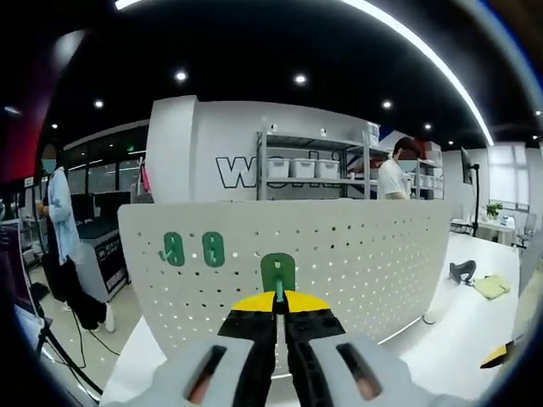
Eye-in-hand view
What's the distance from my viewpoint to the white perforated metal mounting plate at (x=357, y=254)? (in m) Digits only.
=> 0.244
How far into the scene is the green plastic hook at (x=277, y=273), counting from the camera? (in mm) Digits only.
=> 122
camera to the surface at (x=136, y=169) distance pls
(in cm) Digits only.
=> 250.0
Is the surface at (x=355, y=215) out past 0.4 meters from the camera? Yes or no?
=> No.
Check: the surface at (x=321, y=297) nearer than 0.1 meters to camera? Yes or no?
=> No.
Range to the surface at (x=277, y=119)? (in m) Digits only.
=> 2.611
